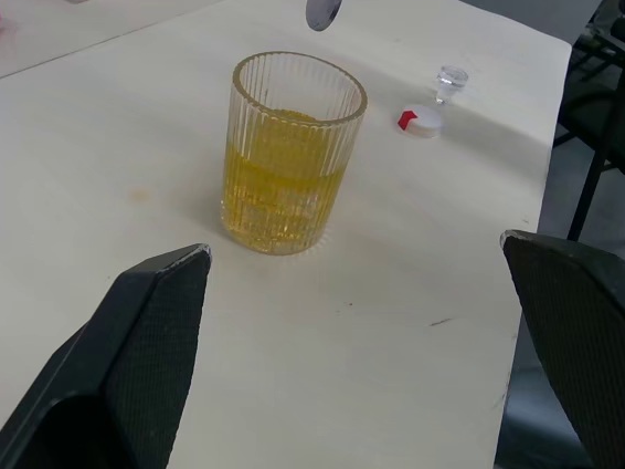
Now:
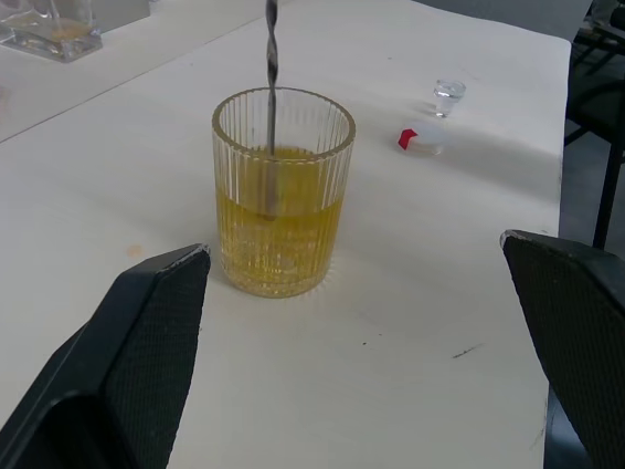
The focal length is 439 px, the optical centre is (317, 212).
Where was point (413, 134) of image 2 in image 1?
[413, 116]
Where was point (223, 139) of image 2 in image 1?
[243, 96]
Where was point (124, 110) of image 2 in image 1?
[132, 58]
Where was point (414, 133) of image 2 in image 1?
[414, 115]
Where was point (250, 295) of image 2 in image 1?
[247, 250]
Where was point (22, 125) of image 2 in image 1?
[28, 61]
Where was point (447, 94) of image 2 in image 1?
[450, 81]
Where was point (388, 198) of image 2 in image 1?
[384, 174]
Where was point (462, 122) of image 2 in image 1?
[460, 110]
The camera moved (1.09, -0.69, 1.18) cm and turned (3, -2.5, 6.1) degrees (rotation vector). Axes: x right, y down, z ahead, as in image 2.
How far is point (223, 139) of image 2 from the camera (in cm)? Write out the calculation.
Same point in image 1: (243, 96)
Lens distortion: small
Without the rotation = (243, 96) rotated by (-3, 2.5, -6.1) degrees = (253, 128)
Parallax in x = 253 - 223 = 30 px
Pixels from centre = 253 - 317 = -64 px
Depth = (focal length * move right - pixels from centre * move ahead) / parallax = (439 * 1.09 - (-64) * 1.18) / 30 = (478.51 - (-75.52)) / 30 = 554.03 / 30 = 18.5 cm
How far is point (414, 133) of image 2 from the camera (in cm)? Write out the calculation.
Same point in image 1: (414, 115)
Lens distortion: small
Without the rotation = (414, 115) rotated by (-3, 2.5, -6.1) degrees = (423, 127)
Parallax in x = 423 - 414 = 9 px, too small to triangulate
Depth: about 36.9 cm
